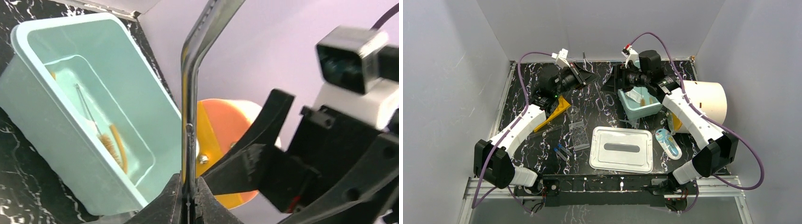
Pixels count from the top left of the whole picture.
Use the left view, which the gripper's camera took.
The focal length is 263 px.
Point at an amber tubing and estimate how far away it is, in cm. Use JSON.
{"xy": [120, 146], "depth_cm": 53.8}
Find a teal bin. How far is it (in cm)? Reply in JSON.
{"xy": [50, 129], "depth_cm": 34.5}
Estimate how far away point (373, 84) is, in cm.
18.9
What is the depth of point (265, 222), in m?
0.795
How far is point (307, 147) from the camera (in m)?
0.225
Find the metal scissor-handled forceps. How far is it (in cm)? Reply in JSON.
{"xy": [190, 108], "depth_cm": 10.7}
